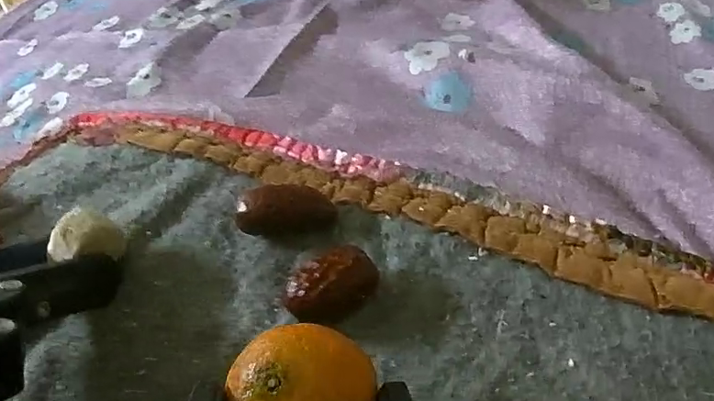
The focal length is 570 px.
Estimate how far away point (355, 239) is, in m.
0.181
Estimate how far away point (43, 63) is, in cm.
37.6
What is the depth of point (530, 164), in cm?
18.0
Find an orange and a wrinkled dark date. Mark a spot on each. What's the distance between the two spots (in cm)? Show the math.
Orange: pixel (302, 384), depth ≈ 10.9 cm
Wrinkled dark date: pixel (338, 282), depth ≈ 16.1 cm
Gap in the image plane ≈ 2.1 cm
Depth gap = 16.1 - 10.9 = 5.2 cm
Distance = sqrt(gap in the image plane^2 + depth gap^2) = sqrt(2.1^2 + 5.2^2) = 5.6 cm
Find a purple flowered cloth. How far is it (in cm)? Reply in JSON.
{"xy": [583, 74], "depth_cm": 19.6}
